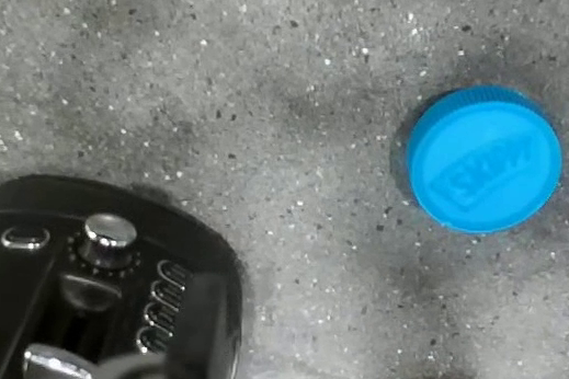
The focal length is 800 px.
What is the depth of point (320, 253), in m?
0.437
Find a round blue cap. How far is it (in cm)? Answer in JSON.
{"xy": [484, 145], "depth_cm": 38.1}
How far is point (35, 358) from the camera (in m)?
0.283
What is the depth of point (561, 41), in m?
0.374
